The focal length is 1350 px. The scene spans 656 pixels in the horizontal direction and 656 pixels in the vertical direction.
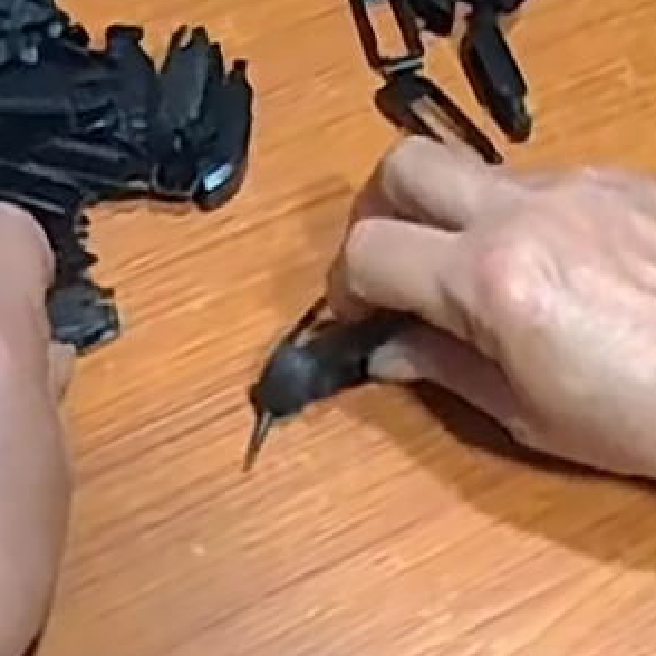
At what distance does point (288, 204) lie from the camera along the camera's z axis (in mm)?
455

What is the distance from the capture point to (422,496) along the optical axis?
404mm

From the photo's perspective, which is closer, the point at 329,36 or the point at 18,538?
the point at 18,538

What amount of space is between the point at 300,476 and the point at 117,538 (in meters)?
0.056

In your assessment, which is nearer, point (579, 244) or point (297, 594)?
point (579, 244)

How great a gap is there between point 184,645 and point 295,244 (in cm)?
13.8

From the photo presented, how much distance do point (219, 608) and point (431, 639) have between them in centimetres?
6.0

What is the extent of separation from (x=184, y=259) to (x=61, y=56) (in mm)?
78

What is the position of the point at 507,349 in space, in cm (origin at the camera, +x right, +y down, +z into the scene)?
(4.6, 0.5, 34.6)

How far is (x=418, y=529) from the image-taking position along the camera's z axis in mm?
398

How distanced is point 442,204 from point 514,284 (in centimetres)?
4.0

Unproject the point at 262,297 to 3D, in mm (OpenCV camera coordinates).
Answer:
(-21, -10, 437)

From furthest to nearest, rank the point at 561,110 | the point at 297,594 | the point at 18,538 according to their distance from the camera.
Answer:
the point at 561,110
the point at 297,594
the point at 18,538

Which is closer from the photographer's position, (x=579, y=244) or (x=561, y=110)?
(x=579, y=244)

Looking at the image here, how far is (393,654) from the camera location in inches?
14.94

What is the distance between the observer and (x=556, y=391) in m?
0.346

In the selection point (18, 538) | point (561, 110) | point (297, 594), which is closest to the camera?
point (18, 538)

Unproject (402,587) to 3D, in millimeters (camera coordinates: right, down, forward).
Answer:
(21, 74, 388)

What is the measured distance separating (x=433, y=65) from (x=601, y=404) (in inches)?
7.45

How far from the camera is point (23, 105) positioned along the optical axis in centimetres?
43.1

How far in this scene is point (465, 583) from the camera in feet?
1.280

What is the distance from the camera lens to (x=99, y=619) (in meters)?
0.380

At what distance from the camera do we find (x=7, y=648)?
32.2 centimetres
